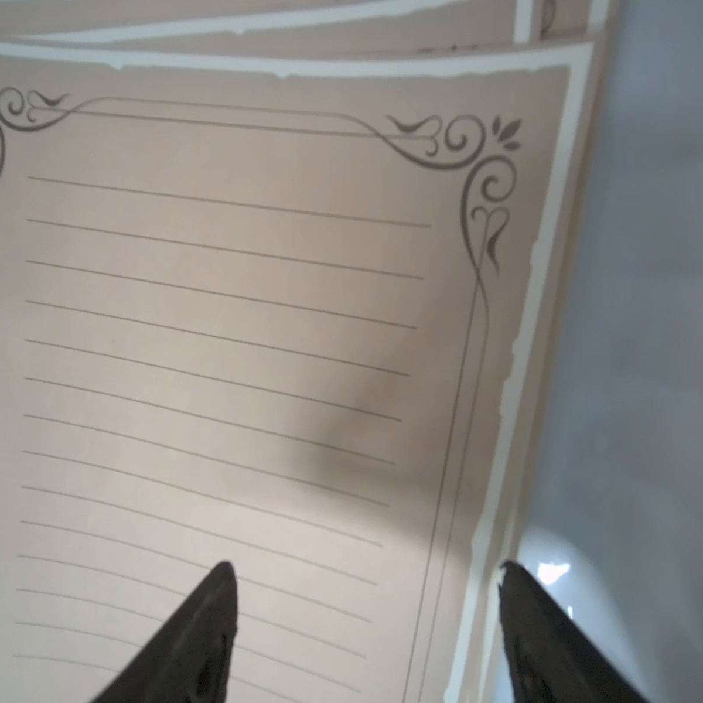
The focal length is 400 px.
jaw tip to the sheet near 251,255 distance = 8.5cm
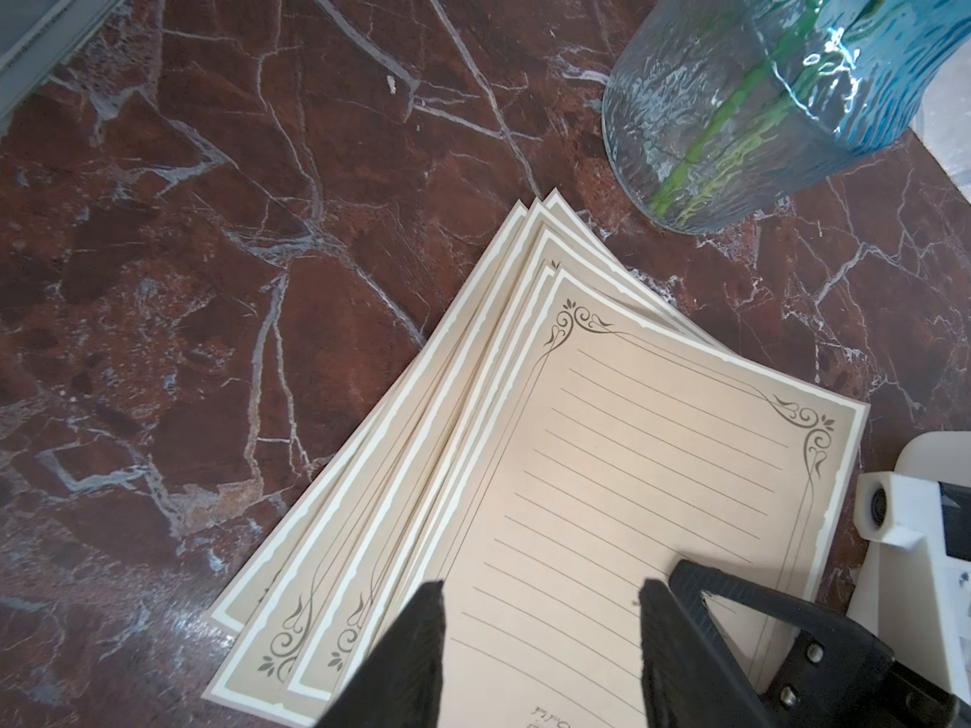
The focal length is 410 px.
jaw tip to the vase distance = 19.8cm
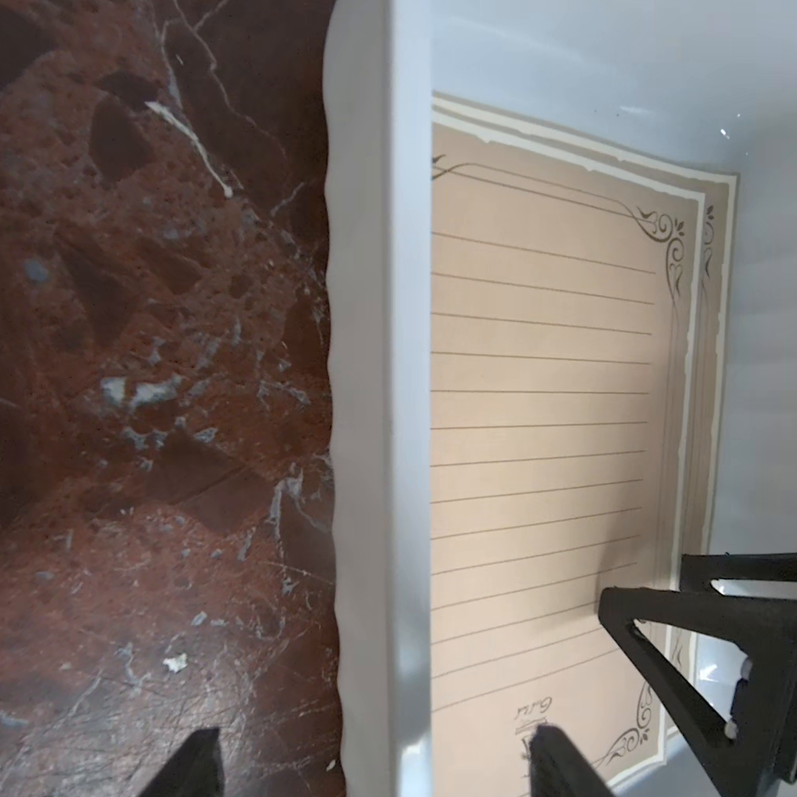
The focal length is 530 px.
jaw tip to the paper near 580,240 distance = 18.6cm
